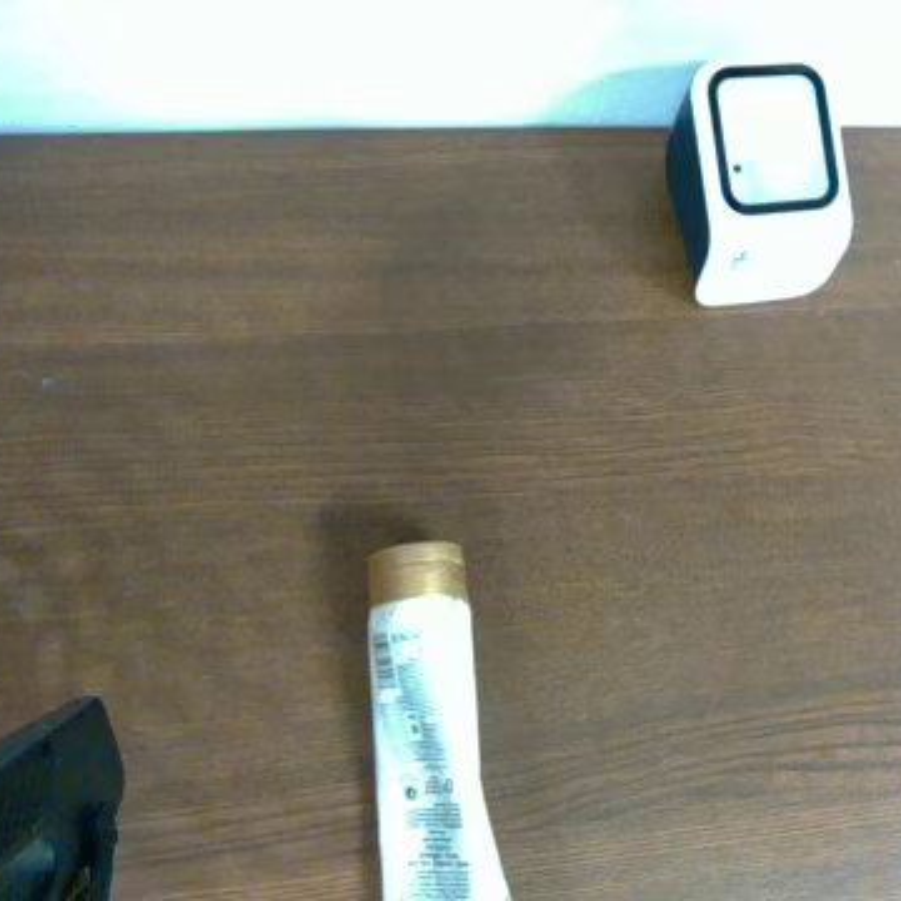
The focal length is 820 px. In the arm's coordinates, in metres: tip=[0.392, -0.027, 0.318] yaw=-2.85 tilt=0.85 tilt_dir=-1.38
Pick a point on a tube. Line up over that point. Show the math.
Tube: pixel (436, 837)
Going straight down, the gripper lands at: (449, 768)
Offset right in the image ≈ -0.004 m
Offset up in the image ≈ -0.028 m
Image right, in the arm's axes = (cos(yaw), sin(yaw)) = (cos(-2.85), sin(-2.85)) = (-0.958, -0.287)
Image up, in the arm's axes = (-sin(yaw), cos(yaw)) = (0.287, -0.958)
Move = offset right · image right + offset up · image up = -0.004 · (-0.958, -0.287) + (-0.028) · (0.287, -0.958) = (-0.004, 0.028) m
Target = tip + move = (0.392, -0.027) + (-0.004, 0.028) = (0.388, 0.001) m
Length of the move = √((-0.004)² + 0.028²) = 0.028 m
Lined up before the move (within 0.02 m)? 0.028 ≥ 0.02, so no
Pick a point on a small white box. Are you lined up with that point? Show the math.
Small white box: pixel (759, 186)
Going straight down, the gripper lands at: (449, 768)
Offset right in the image ≈ 0.159 m
Offset up in the image ≈ 0.307 m
Image right, in the arm's axes = (cos(yaw), sin(yaw)) = (cos(-2.85), sin(-2.85)) = (-0.958, -0.287)
Image up, in the arm's axes = (-sin(yaw), cos(yaw)) = (0.287, -0.958)
Move = offset right · image right + offset up · image up = 0.159 · (-0.958, -0.287) + 0.307 · (0.287, -0.958) = (-0.064, -0.340) m
Target = tip + move = (0.392, -0.027) + (-0.064, -0.340) = (0.328, -0.367) m
Length of the move = √((-0.064)² + (-0.340)²) = 0.346 m
Lined up (within 0.02 m)? 0.346 ≥ 0.02, so no
